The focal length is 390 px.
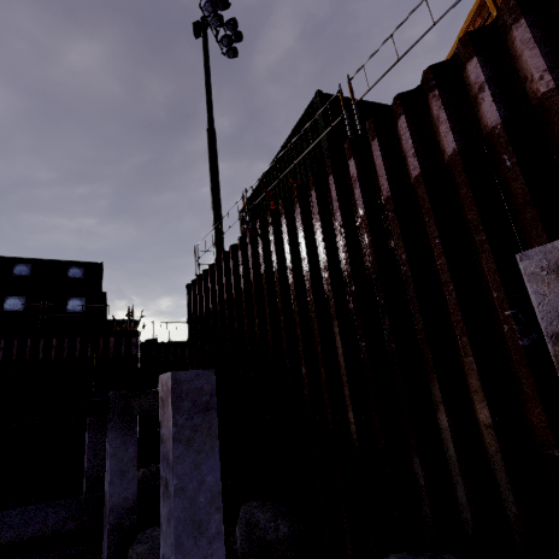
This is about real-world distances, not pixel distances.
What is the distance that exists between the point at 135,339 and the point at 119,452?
423 inches

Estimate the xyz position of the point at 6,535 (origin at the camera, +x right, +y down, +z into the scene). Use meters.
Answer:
(-6.33, 5.86, 8.88)

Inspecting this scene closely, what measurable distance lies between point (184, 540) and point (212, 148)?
1173cm

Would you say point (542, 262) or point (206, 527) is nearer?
point (542, 262)

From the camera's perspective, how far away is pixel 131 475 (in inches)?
347

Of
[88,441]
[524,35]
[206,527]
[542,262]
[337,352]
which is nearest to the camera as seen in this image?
[542,262]

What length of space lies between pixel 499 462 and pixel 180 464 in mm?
3404

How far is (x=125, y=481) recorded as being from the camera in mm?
8716

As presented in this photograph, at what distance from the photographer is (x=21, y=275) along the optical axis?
69.5 ft

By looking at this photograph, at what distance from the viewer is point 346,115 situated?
6.47 meters

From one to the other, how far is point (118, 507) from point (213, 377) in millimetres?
5509

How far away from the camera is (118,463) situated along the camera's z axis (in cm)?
873

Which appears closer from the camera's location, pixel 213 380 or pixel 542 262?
pixel 542 262

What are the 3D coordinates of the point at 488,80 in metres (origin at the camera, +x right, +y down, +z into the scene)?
(2.18, -2.12, 4.10)

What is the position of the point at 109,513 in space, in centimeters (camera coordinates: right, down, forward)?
(-369, 498, 839)

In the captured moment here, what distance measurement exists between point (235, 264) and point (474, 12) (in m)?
6.54

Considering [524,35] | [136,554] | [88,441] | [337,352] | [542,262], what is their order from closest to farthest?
[542,262], [524,35], [337,352], [136,554], [88,441]

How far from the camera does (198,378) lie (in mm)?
5158

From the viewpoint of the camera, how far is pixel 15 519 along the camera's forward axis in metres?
9.06

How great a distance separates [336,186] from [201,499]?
15.5ft

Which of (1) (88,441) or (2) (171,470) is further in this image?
(1) (88,441)

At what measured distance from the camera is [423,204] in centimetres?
474

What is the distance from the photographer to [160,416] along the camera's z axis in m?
5.29
